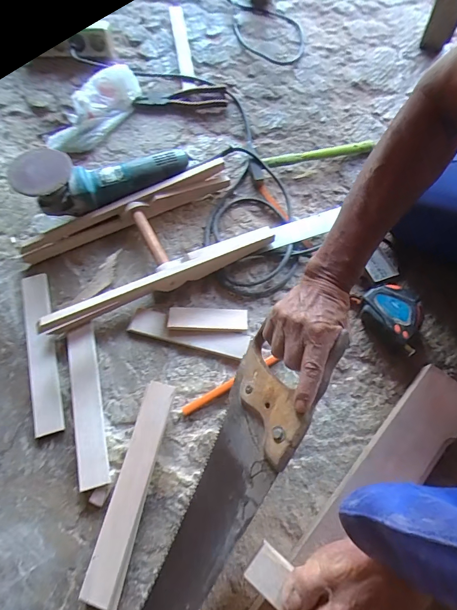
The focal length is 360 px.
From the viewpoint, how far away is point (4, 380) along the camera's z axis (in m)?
0.514

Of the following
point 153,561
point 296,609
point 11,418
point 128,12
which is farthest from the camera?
point 128,12

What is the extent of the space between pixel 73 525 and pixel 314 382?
13.58 inches

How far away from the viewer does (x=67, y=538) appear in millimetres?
433

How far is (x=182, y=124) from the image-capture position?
728mm

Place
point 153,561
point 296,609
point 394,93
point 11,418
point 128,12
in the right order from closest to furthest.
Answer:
point 296,609 < point 153,561 < point 11,418 < point 394,93 < point 128,12

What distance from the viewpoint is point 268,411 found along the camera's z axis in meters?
0.411

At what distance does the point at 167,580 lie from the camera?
391 millimetres

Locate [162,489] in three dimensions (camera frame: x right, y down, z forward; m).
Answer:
(-0.083, 0.232, 0.447)

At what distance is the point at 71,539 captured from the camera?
433 millimetres

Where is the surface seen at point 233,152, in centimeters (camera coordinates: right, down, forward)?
(0.9, -28.2, 66.1)

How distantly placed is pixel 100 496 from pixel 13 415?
6.70 inches

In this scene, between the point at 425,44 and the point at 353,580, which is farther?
the point at 425,44

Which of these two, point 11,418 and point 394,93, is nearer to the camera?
point 11,418

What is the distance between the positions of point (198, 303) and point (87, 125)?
1.411 ft

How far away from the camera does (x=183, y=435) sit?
0.478 m

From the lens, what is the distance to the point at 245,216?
62.7 cm

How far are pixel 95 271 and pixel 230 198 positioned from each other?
0.874ft

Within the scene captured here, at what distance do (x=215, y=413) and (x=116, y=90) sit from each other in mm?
661

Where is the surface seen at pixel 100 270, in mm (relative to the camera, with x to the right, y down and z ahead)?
(-204, -55, 569)

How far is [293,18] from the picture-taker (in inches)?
32.52

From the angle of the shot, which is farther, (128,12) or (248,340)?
(128,12)

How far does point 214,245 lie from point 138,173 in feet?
0.603
